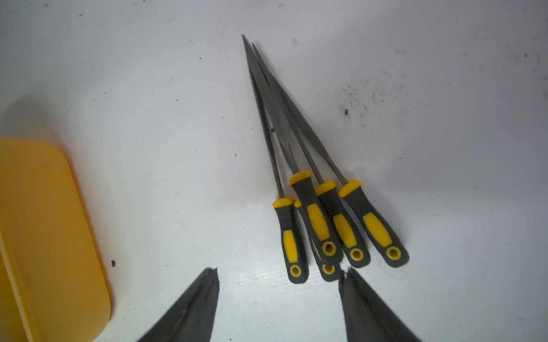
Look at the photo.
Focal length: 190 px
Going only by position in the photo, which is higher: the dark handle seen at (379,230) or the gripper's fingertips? The dark handle seen at (379,230).
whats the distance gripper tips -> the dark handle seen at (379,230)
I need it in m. 0.075 m.
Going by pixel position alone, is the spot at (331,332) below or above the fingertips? Below.
